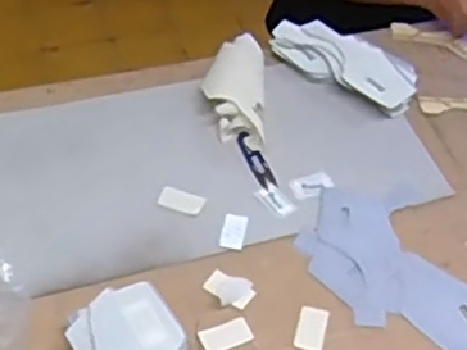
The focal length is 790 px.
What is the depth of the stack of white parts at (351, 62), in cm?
115.8
